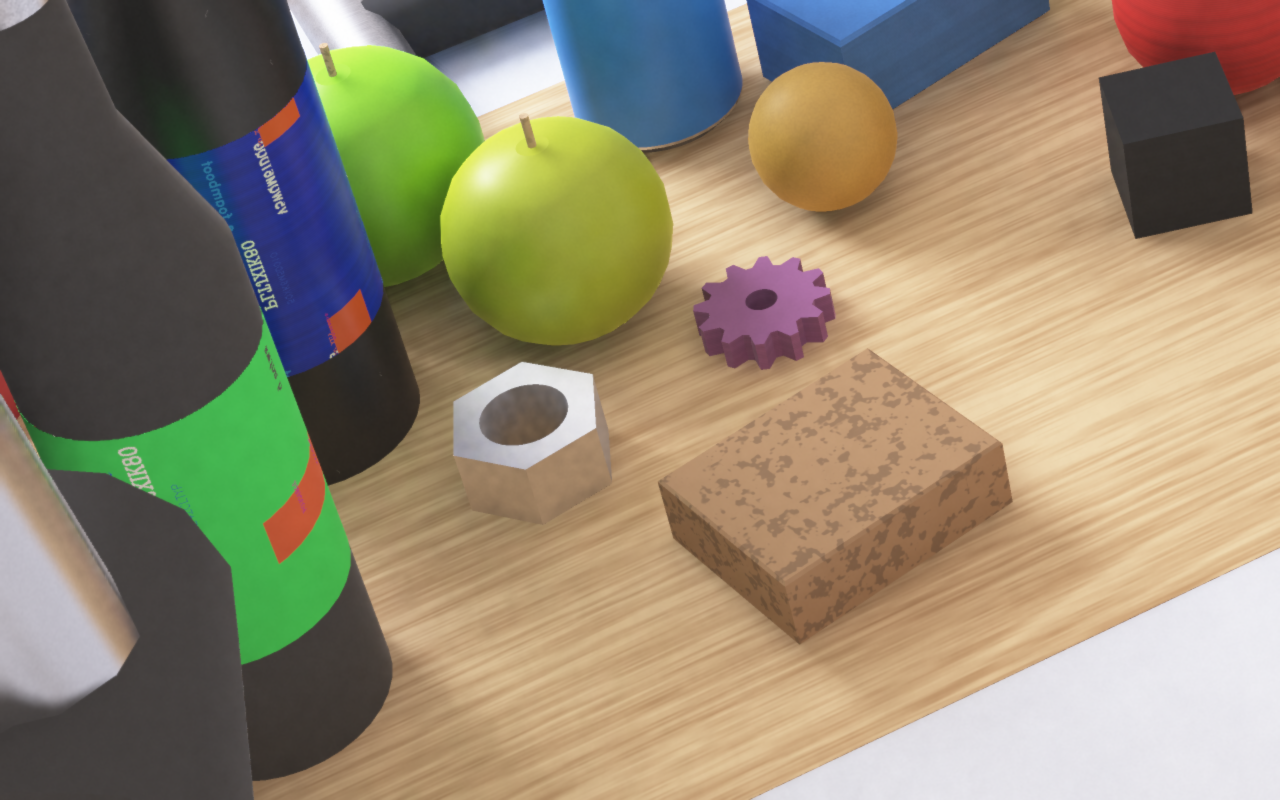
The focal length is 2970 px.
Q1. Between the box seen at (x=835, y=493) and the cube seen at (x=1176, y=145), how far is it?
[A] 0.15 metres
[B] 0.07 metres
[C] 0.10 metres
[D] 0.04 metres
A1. A

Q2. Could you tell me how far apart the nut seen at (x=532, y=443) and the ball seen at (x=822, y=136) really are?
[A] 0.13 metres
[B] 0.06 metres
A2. A

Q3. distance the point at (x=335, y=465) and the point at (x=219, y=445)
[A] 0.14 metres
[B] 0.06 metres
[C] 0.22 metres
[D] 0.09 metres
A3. A

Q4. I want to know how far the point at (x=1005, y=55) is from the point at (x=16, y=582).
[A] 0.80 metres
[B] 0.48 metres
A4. B

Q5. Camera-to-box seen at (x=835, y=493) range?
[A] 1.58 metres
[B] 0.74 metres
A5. B

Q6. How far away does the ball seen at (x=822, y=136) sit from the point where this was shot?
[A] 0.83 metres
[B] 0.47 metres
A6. A

